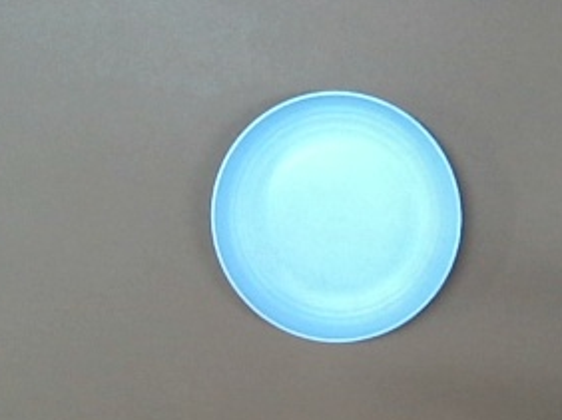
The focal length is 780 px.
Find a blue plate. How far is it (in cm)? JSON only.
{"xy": [335, 215], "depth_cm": 63.4}
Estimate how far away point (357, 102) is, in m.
0.608
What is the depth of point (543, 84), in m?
0.611
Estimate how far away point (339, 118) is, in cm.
61.4
